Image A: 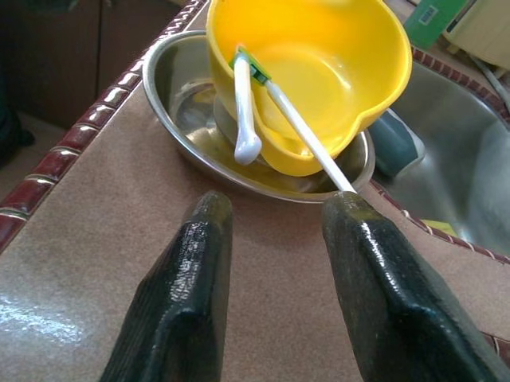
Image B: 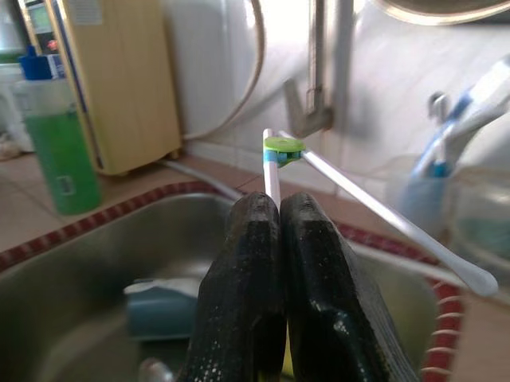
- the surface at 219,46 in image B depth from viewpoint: 19.1 inches
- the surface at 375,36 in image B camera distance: 13.6 inches
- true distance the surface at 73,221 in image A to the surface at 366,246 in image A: 4.6 inches
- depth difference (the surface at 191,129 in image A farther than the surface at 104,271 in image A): 2.6 inches
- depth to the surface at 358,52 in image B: 14.3 inches
